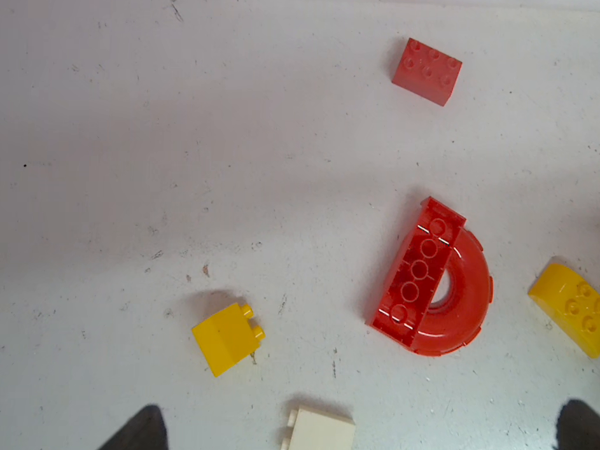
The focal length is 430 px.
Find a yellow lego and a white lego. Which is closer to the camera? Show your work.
Yellow lego: at (564, 296), depth ~ 31.1 cm
White lego: at (317, 447), depth ~ 26.7 cm
Compare the depths: 26.7 < 31.1
Answer: white lego
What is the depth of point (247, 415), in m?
0.281
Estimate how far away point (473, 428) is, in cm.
29.5
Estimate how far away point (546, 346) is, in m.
0.316
